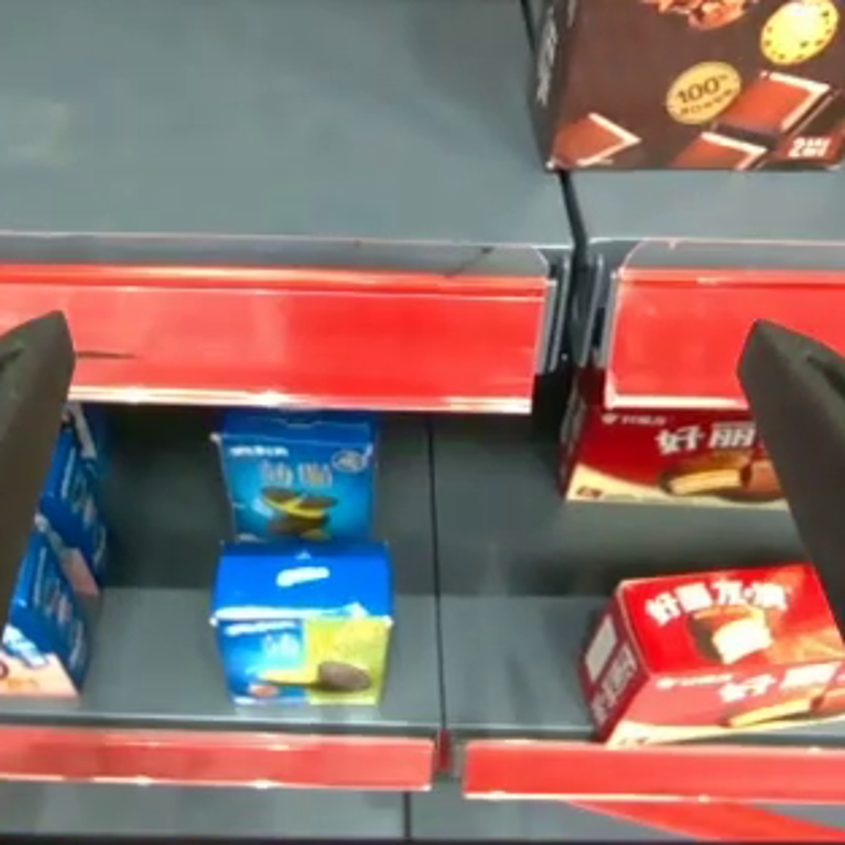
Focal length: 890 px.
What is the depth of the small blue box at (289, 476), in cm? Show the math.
Physical size ≈ 9.8 cm
Edge pixels: (225, 476), (373, 476)
Size in the image = 373 - 225 = 148 px
Depth = focal length * physical size / size in the image = 890 * 9.8 / 148 = 58.9 cm
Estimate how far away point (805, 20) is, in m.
0.227
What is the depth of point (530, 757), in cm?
56.1
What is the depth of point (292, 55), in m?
0.310
